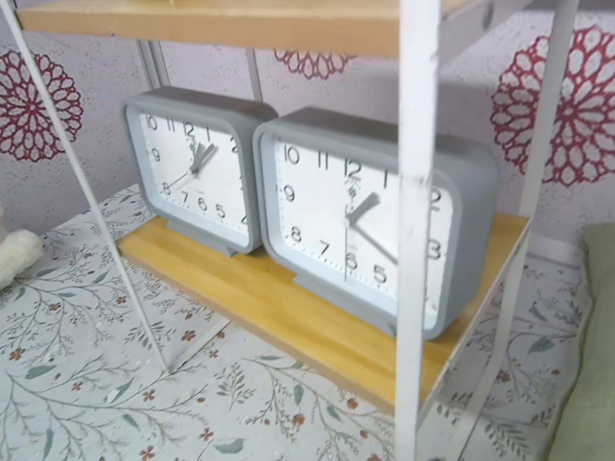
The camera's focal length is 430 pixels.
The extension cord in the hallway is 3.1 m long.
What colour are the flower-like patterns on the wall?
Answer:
The patterns on the wall are red.
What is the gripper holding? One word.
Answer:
Nothing
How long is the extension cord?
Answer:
3.1 m long
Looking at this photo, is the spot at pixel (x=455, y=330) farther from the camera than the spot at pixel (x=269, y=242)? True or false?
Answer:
False
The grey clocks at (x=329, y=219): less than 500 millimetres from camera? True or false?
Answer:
True
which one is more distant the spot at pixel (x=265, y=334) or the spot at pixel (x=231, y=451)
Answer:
The spot at pixel (x=231, y=451)
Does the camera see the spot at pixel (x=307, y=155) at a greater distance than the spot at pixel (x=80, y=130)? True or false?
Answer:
False
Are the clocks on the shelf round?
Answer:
No, they are rectangular with rounded corners.
